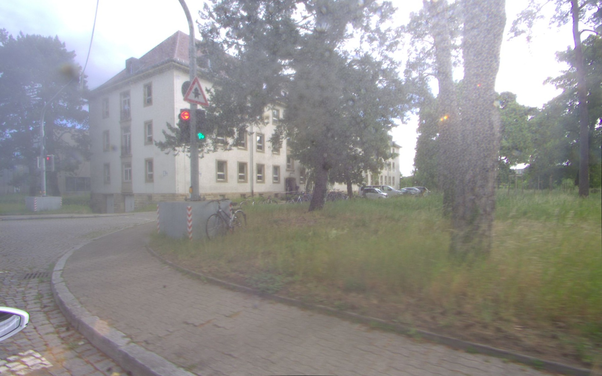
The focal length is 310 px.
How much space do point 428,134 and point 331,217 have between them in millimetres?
37768

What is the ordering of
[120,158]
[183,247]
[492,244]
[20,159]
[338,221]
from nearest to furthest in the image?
[492,244] < [183,247] < [338,221] < [20,159] < [120,158]

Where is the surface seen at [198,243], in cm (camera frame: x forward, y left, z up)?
(698, 233, -110)

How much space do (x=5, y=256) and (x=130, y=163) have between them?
2909cm

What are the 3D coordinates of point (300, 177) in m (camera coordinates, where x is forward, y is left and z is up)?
(43.25, 0.10, 2.25)

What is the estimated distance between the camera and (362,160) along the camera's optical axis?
89.4 feet

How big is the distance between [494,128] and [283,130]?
43.1 feet

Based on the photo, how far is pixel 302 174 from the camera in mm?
46045

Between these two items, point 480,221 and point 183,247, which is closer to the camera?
point 480,221

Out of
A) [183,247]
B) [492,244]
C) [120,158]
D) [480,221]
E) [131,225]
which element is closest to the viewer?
[492,244]

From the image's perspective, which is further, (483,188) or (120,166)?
(120,166)

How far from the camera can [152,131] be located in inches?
1178

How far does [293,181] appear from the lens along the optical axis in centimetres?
4230

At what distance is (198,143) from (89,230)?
617 centimetres

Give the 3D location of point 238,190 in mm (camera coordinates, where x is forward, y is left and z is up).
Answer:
(33382, 6775, 375)

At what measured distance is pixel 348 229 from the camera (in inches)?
318

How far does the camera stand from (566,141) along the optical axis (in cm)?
3785

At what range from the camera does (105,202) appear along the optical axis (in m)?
35.1

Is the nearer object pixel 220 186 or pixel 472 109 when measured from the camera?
pixel 472 109

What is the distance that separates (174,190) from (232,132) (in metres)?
17.3

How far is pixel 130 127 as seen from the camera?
33278 mm

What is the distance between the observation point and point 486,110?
420 centimetres

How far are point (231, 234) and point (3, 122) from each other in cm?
3258
